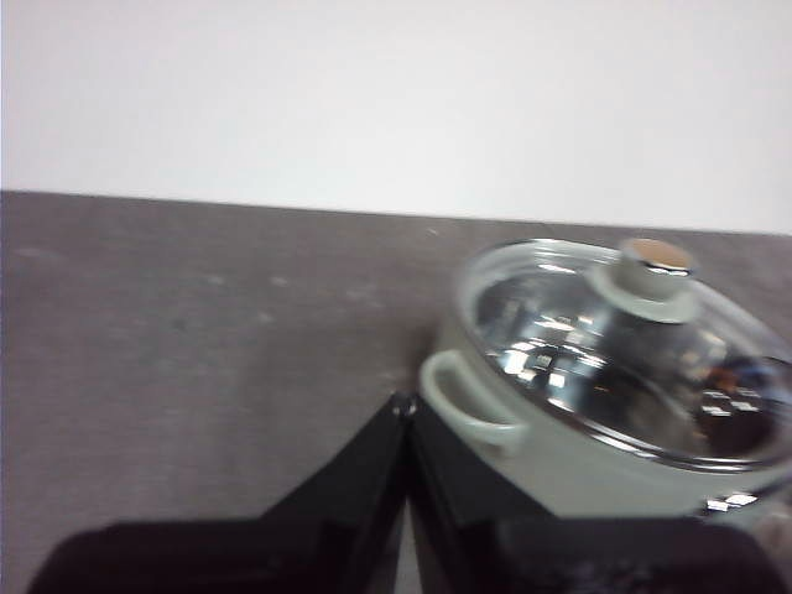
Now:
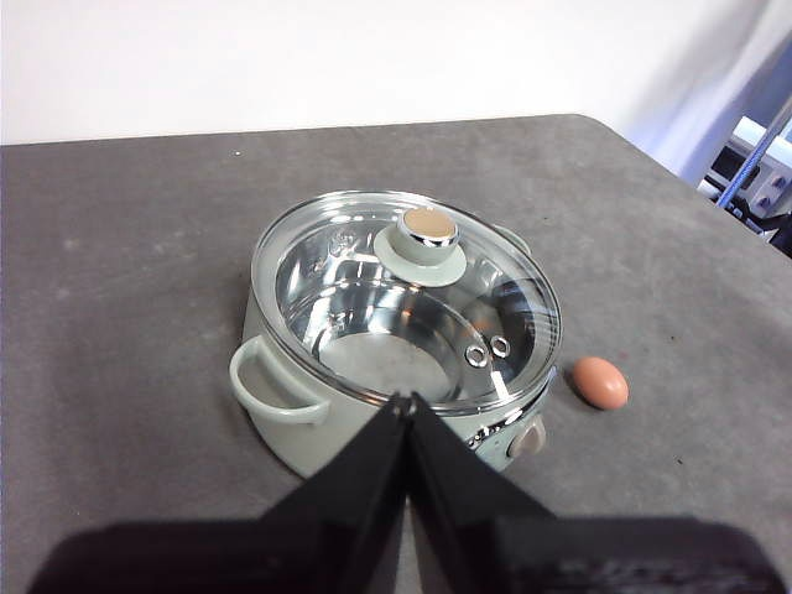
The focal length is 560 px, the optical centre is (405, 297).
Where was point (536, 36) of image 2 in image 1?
[748, 149]
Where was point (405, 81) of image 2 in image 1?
[601, 182]
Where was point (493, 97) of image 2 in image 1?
[694, 208]
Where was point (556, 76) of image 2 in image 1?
[768, 193]
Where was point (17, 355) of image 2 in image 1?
[216, 360]
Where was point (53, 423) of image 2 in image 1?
[235, 425]
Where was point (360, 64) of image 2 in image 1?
[558, 163]
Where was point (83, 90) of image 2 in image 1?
[311, 164]
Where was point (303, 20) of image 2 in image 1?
[510, 117]
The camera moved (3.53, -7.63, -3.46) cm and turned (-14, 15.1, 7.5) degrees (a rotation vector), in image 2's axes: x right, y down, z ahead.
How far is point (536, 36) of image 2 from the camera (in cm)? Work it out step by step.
Same point in image 1: (748, 149)
Lens distortion: small
Without the rotation = (748, 149) rotated by (14, -15.1, -7.5) degrees = (564, -19)
Shift in y = -19 - 36 = -55 px
Pixels from centre = -19 - 297 = -316 px
Depth = (focal length × move down - pixels from centre × move ahead) / shift = (560 × (-7.63) - (-316) × (-3.46)) / (-55) = (-4272.8 - 1093.36) / (-55) = -5366.16 / (-55) = 97.6 cm
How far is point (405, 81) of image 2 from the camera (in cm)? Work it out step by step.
Same point in image 1: (601, 182)
Lens distortion: small
Without the rotation = (601, 182) rotated by (14, -15.1, -7.5) degrees = (430, 22)
Shift in y = 22 - 81 = -59 px
Pixels from centre = 22 - 297 = -275 px
Depth = (focal length × move down - pixels from centre × move ahead) / shift = (560 × (-7.63) - (-275) × (-3.46)) / (-59) = (-4272.8 - 951.5) / (-59) = -5224.3 / (-59) = 88.5 cm
